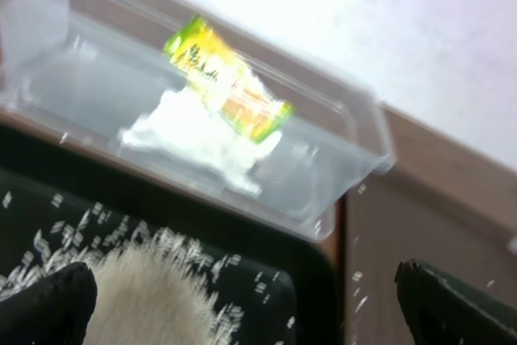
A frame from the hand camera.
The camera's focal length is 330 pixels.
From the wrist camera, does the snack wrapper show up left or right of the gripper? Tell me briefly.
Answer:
Easy: right.
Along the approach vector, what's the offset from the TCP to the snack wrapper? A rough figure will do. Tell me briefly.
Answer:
About 0.16 m, forward only.
